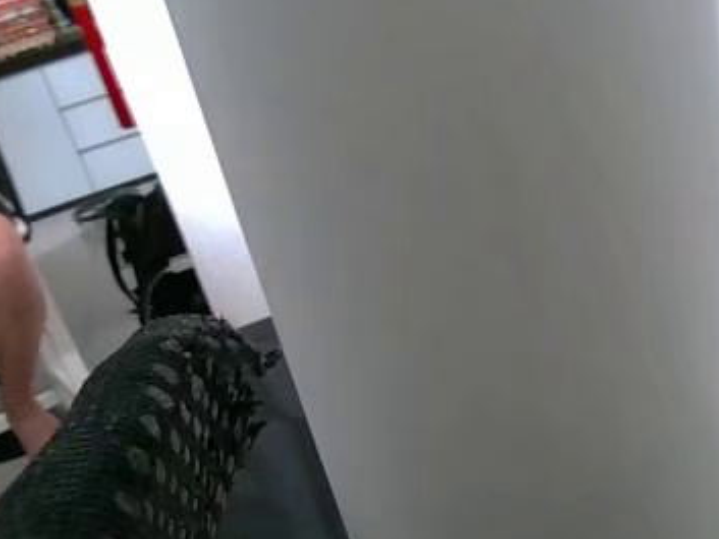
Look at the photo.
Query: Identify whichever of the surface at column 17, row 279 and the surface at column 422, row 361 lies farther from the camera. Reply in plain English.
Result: The surface at column 17, row 279 is the more distant one.
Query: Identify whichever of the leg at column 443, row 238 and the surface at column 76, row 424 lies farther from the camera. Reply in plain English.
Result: The surface at column 76, row 424 is the more distant one.
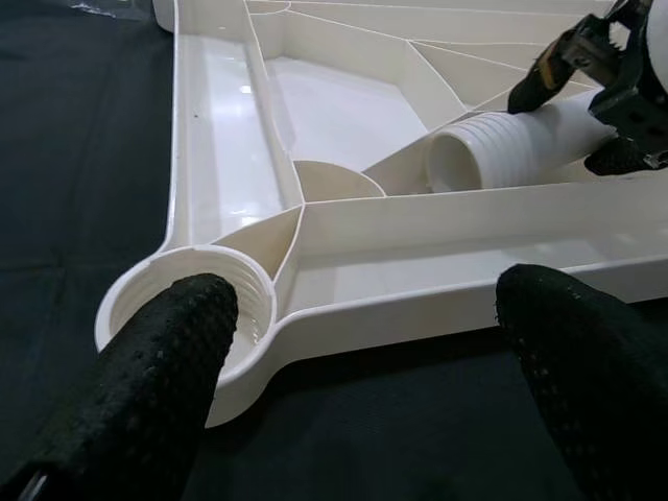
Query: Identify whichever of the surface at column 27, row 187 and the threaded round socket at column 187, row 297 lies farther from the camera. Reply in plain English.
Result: The surface at column 27, row 187 is the more distant one.
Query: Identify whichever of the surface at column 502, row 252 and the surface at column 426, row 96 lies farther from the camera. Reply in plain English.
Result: The surface at column 426, row 96 is the more distant one.
